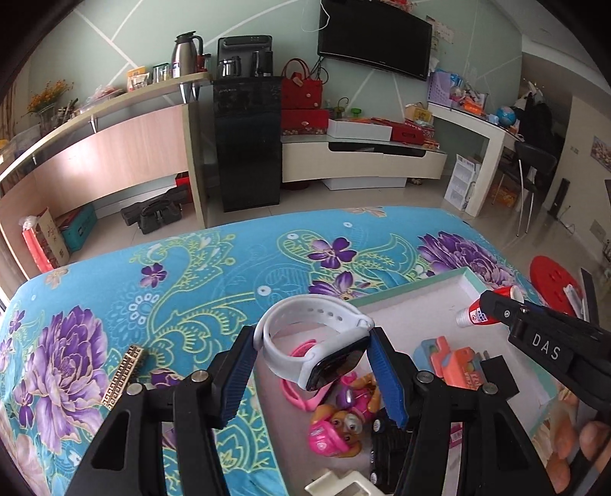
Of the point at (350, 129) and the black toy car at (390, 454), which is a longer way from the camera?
The point at (350, 129)
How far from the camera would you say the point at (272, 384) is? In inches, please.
7.5 in
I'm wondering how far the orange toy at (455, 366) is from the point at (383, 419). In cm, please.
7.6 cm
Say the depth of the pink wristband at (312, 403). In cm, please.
16.3 cm
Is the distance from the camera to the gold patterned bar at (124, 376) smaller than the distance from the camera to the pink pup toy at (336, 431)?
No
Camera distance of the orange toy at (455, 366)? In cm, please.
16.0 cm
